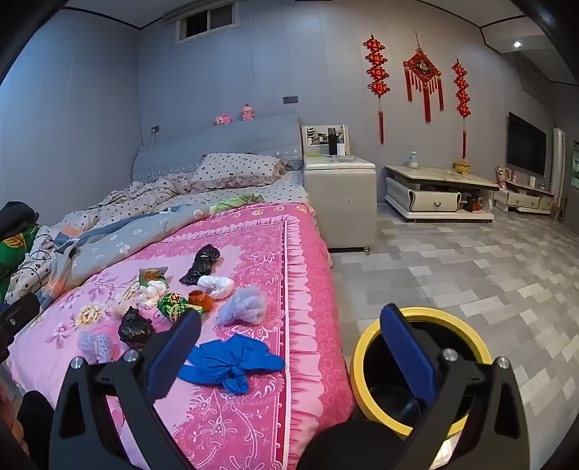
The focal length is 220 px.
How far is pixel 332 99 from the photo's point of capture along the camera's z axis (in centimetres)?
198.5

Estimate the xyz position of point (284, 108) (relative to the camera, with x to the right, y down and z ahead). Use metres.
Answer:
(-0.051, -1.483, 2.061)

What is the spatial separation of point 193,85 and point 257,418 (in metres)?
2.926

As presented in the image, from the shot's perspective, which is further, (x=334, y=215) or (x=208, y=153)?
(x=208, y=153)

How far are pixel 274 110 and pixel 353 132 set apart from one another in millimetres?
892

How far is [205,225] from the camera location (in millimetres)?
841

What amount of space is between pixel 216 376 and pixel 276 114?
8.051 feet

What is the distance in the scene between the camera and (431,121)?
194.9 cm

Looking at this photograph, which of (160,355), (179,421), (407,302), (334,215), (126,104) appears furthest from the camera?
(126,104)

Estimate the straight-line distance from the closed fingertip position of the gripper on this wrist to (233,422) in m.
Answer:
0.168

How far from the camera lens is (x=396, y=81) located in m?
1.783

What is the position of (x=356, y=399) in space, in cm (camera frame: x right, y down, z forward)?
(9.5, 21.8, 25.2)

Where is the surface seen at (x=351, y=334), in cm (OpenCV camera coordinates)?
(26.9, 38.2, 89.1)

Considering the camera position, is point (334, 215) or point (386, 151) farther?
point (386, 151)

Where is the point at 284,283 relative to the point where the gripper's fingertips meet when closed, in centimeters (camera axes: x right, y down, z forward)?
(-1.0, 3.7, 30.7)

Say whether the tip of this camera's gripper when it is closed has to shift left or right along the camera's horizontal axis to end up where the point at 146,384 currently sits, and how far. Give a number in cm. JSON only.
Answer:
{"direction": "left", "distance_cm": 5.1}

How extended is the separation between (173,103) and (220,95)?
2.049 feet

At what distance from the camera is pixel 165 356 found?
7.0cm

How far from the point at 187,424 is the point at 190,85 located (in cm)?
293.0

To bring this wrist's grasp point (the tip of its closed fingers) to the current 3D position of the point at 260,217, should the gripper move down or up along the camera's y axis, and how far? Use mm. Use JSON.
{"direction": "up", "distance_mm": 143}

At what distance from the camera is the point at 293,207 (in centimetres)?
84.4

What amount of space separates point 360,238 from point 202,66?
2565 millimetres

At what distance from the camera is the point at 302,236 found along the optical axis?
61.8cm

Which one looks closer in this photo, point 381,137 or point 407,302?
point 407,302

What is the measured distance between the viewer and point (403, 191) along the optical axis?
1.874 m

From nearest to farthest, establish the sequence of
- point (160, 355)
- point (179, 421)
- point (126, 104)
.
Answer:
point (160, 355), point (179, 421), point (126, 104)

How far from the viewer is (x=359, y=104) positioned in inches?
77.99
